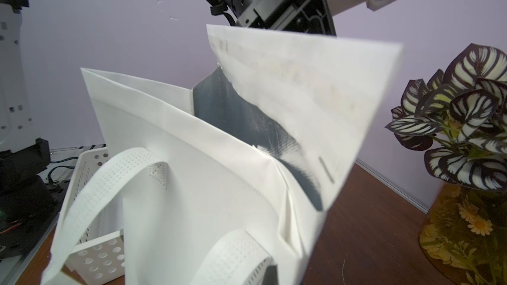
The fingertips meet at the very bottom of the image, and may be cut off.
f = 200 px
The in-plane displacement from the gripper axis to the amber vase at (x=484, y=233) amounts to 0.273 metres to the right and 0.104 metres down.
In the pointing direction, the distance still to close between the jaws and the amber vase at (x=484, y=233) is 0.135 metres.
